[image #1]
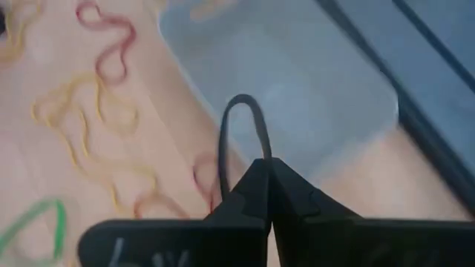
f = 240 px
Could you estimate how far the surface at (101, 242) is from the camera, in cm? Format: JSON {"value_cm": 3.5}
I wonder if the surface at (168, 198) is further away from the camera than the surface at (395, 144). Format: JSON {"value": false}
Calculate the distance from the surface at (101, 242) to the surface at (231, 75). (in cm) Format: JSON {"value_cm": 26.3}
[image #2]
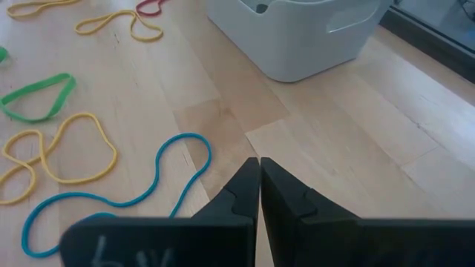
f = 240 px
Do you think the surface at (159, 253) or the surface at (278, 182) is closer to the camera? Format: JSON {"value": "surface at (159, 253)"}
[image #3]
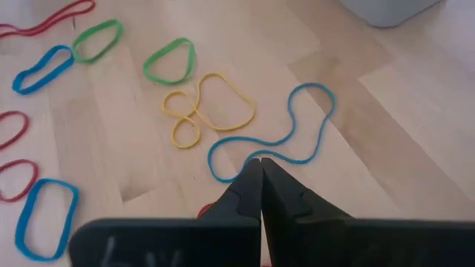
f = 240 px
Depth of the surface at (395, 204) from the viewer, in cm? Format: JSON {"value_cm": 17.4}
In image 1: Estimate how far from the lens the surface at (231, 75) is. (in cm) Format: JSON {"value_cm": 28.3}
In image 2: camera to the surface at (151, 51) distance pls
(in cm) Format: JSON {"value_cm": 26.9}
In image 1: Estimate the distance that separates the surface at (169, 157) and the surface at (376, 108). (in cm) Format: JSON {"value_cm": 25.1}
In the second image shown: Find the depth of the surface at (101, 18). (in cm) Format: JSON {"value_cm": 31.2}
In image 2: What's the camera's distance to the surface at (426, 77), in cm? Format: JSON {"value_cm": 25.0}
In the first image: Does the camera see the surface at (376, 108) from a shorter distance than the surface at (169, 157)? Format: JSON {"value": false}
